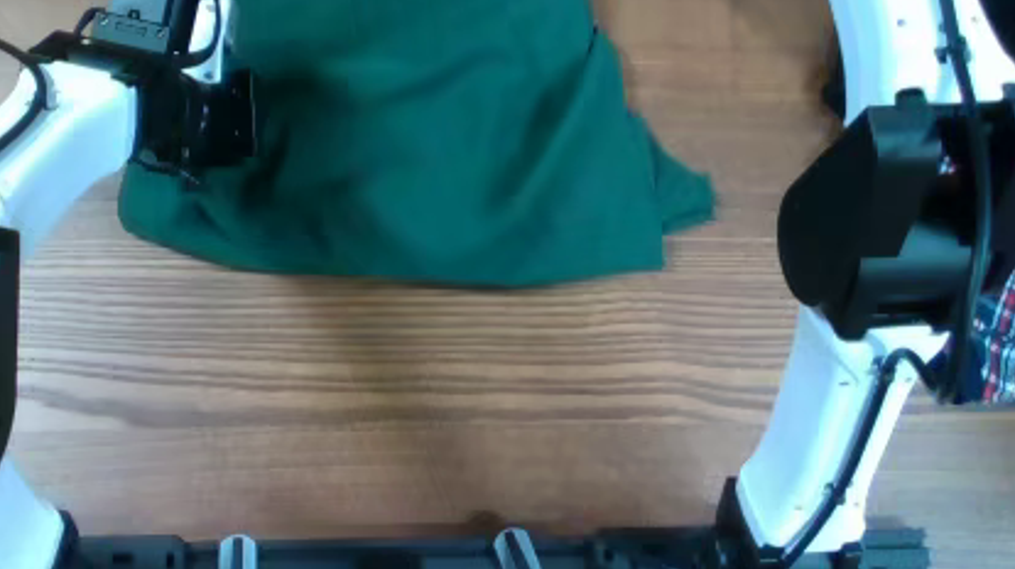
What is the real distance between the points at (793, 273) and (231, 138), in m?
0.403
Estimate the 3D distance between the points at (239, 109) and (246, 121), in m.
0.011
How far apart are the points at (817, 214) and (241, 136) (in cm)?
41.2
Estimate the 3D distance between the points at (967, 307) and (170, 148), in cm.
49.3
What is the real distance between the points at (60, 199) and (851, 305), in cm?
39.3
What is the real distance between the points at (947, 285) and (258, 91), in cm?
46.7
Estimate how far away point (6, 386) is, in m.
0.491
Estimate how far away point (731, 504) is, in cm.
71.2
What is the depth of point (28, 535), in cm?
64.4
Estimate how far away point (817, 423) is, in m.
0.603
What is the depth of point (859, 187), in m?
0.490
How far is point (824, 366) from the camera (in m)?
0.578
